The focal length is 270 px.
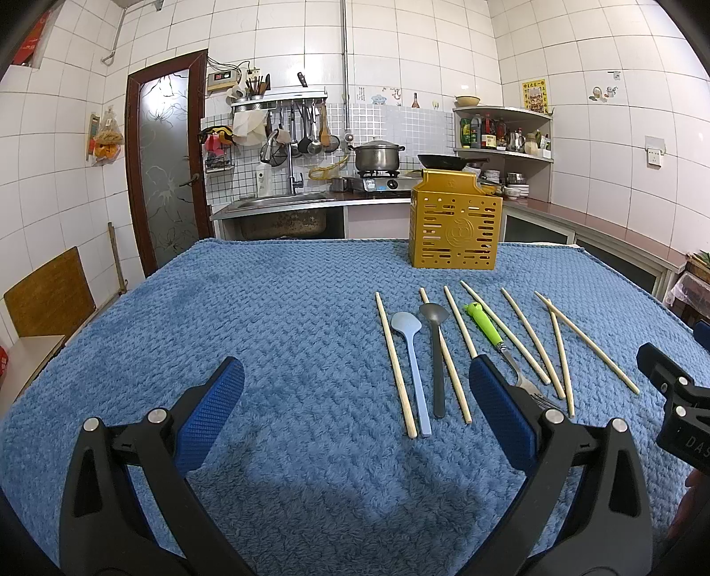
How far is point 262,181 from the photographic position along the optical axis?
1528 millimetres

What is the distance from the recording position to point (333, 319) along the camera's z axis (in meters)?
0.32

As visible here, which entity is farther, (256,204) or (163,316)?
(256,204)

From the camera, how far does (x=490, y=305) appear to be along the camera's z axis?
1.090 ft

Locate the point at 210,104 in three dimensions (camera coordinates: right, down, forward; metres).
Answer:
(-0.920, -1.138, 1.301)

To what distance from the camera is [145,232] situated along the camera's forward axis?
4.989 feet

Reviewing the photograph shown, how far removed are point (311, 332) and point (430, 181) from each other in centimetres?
34.6

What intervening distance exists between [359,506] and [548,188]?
2.11 m

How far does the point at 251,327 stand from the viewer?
298mm

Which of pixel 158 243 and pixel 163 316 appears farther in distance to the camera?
pixel 158 243

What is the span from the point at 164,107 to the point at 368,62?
141.4cm

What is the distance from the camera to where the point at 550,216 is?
1029 millimetres

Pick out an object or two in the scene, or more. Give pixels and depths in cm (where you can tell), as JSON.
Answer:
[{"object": "gold slotted utensil holder", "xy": [456, 231], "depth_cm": 42.3}, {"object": "sink", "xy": [284, 202]}, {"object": "blue cloth", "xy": [266, 319], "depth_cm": 31.4}, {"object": "green handle", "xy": [486, 328], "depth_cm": 27.5}, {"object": "dark grey spoon", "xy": [437, 359], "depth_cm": 24.1}, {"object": "wooden chair", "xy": [49, 301]}]

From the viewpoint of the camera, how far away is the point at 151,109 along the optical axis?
1.20 metres

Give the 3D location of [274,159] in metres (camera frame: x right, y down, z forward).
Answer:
(-0.494, -0.754, 1.514)

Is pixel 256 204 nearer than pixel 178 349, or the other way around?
pixel 178 349

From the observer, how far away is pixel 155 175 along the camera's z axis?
55.37 inches

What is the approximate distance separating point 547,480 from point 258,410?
202mm
